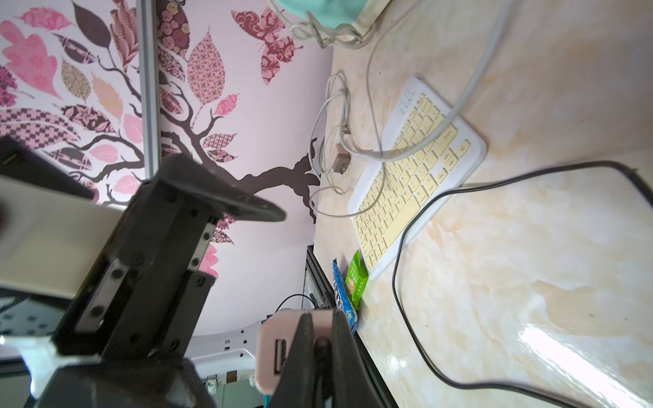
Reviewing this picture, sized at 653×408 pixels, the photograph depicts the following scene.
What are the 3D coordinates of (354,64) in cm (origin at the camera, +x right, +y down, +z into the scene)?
(7.6, -26.1, 48.7)

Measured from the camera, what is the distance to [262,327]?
0.339ft

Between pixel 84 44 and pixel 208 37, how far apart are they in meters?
0.264

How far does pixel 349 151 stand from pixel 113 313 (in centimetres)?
39.6

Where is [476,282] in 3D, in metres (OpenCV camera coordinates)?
(0.142, 0.072, 0.204)

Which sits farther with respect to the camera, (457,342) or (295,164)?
(295,164)

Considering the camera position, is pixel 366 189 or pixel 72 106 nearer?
pixel 366 189

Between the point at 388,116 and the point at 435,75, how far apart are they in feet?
0.313

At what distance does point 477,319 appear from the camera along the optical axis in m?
0.202

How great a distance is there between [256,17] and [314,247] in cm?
60.8

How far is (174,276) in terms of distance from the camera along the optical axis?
163 millimetres

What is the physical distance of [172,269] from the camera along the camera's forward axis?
0.162 m

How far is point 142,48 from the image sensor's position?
51.7 cm

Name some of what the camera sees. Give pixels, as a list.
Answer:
- thin black cable (395, 282)

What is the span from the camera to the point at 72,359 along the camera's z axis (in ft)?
0.416

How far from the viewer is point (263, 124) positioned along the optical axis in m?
0.657

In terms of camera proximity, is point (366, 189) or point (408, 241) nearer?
point (408, 241)

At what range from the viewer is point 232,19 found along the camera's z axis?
1.914ft
